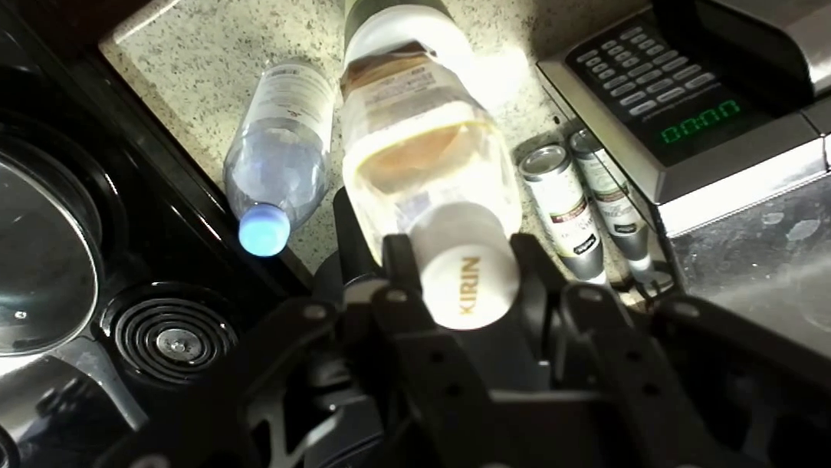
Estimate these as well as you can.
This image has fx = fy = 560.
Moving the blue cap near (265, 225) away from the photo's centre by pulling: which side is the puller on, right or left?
left
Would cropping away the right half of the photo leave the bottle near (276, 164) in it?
yes
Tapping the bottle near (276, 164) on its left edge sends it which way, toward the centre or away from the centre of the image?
toward the centre
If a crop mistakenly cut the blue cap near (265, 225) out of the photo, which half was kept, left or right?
right
